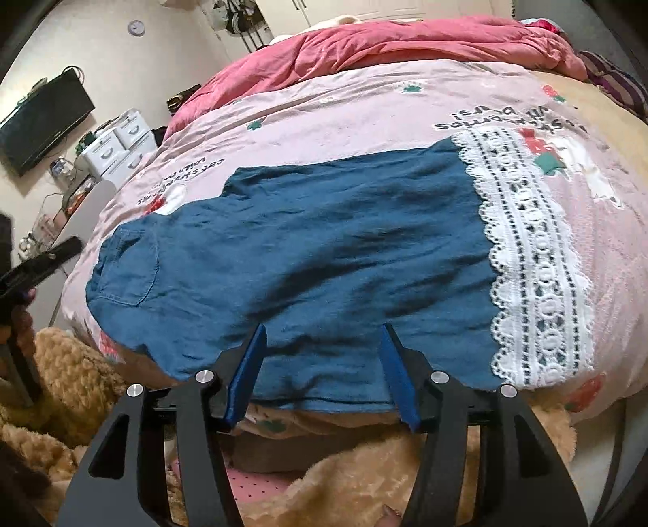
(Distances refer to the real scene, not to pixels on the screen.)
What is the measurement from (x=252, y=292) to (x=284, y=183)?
11.9 cm

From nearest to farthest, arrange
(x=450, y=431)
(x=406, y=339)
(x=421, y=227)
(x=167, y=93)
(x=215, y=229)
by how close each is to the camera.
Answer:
(x=450, y=431), (x=406, y=339), (x=421, y=227), (x=215, y=229), (x=167, y=93)

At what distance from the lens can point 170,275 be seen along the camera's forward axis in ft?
0.71

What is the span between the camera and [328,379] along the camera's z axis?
0.13m

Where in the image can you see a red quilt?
(405, 45)

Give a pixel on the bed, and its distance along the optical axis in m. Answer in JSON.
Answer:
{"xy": [365, 114], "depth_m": 0.313}

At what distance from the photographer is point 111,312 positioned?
8.24 inches

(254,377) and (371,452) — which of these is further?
(371,452)

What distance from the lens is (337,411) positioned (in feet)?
0.41

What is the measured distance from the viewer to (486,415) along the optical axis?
5.7 cm

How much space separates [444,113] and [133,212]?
61.5cm

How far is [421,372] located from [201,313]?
0.17 metres

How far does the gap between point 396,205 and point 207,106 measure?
96.3 cm

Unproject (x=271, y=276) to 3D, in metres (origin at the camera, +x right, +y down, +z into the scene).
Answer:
(-0.035, 0.006, 0.168)

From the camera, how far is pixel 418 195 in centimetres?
15.6

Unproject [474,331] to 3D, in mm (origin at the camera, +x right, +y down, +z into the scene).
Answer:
(83, 35, 115)

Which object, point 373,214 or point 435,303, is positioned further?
point 373,214

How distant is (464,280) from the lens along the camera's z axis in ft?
0.42

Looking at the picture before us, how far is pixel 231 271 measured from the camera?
0.18 metres
